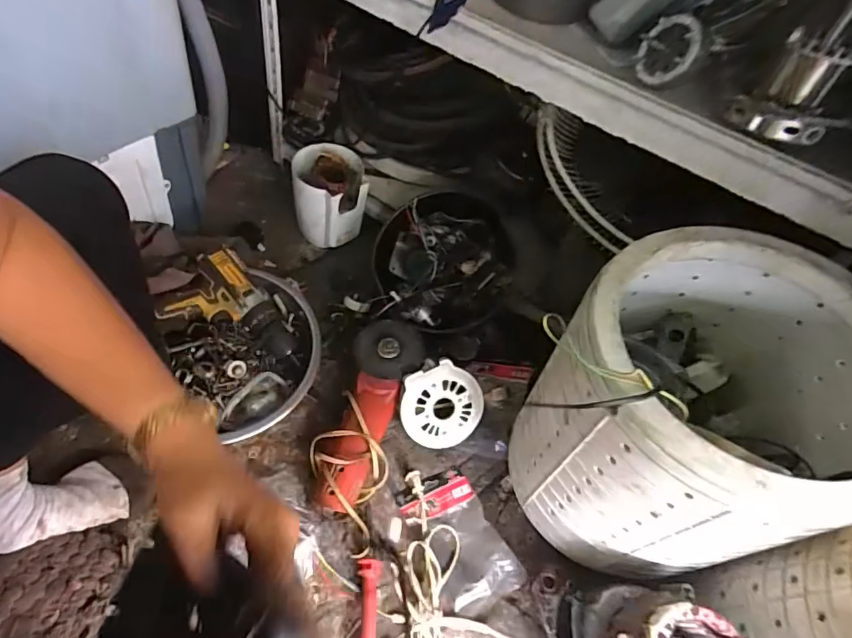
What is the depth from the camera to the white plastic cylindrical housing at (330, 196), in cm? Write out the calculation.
Opposite edges: (328, 142), (328, 249)
Actual span parallel to the image plane ≈ 19.6 cm
Span in the image = 249 - 142 = 107 px
Focal length ≈ 510 px
Depth = focal length × actual span / span in the image = 510 × 19.6 / 107 = 93.4 cm
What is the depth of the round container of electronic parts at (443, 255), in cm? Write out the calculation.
Opposite edges: (443, 192), (443, 336)
Actual span parallel to the image plane ≈ 22.9 cm
Span in the image = 336 - 192 = 144 px
Depth = focal length × actual span / span in the image = 510 × 22.9 / 144 = 81.1 cm
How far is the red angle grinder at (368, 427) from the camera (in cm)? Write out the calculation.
Opposite edges: (402, 320), (322, 509)
Actual span parallel to the image plane ≈ 28.7 cm
Span in the image = √((402 - 322)² + (509 - 320)²) = 205 px
Depth = focal length × actual span / span in the image = 510 × 28.7 / 205 = 71.4 cm
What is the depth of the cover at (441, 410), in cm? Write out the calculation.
Opposite edges: (442, 359), (442, 450)
Actual span parallel to the image plane ≈ 12.9 cm
Span in the image = 450 - 359 = 91 px
Depth = focal length × actual span / span in the image = 510 × 12.9 / 91 = 72.3 cm
